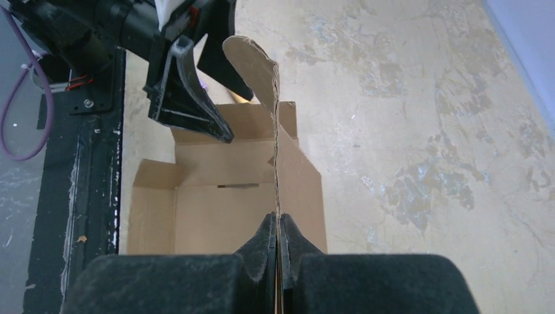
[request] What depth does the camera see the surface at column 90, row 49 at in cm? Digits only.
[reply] 44.4
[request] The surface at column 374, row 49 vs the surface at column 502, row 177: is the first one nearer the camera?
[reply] nope
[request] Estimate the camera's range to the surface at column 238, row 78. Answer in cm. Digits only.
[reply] 33.9
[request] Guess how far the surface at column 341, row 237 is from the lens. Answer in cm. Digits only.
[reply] 40.7
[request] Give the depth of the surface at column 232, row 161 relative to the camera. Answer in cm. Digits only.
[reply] 41.4
